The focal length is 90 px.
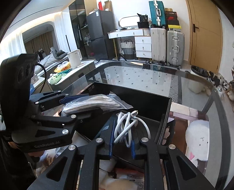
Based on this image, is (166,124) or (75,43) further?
(75,43)

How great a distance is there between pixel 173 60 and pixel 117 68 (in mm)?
1469

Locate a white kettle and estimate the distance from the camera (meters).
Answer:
(74, 57), 0.896 meters

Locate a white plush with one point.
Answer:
(197, 135)

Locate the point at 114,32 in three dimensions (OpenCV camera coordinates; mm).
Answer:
(-151, -1533, 1565)

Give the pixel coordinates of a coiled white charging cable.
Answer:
(129, 125)

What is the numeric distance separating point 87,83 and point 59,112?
0.185 metres

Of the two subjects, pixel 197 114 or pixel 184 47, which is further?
pixel 184 47

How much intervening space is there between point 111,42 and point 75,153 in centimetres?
241.0

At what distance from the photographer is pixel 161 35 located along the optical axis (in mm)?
1183

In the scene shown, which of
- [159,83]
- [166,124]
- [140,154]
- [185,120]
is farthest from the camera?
[159,83]

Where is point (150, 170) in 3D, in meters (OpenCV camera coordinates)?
(0.020, 0.046, 0.044)

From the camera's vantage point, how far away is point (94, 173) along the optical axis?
0.141 ft

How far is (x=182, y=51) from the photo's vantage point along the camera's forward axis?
1.159 meters

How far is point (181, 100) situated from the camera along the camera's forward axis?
0.736 feet

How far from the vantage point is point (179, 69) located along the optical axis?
1.368 metres

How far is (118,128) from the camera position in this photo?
0.328ft

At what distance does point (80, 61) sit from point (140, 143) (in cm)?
120.6

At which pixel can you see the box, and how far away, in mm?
(146, 100), 158 mm

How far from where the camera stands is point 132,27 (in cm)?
149.4

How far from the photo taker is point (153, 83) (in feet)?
1.066
